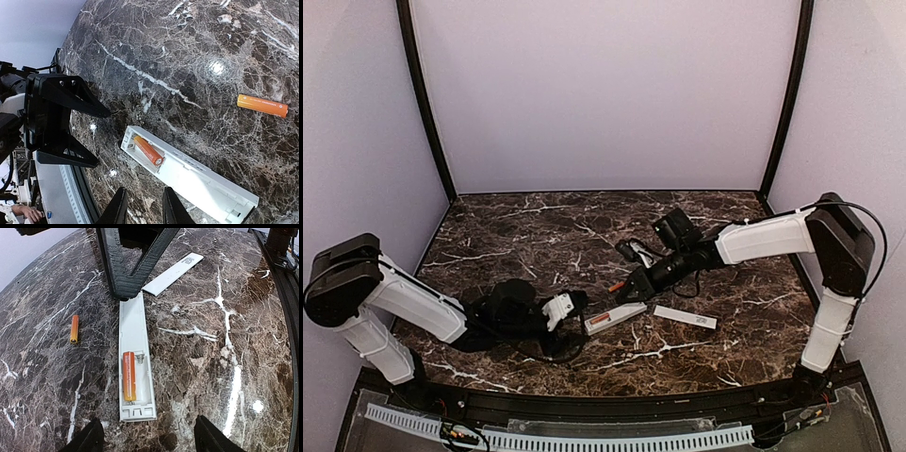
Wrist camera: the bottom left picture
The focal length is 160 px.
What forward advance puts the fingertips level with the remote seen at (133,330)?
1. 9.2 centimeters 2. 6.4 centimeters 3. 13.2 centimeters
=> 1
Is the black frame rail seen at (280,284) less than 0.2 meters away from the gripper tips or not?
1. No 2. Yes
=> 1
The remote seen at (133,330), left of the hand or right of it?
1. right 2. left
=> 2
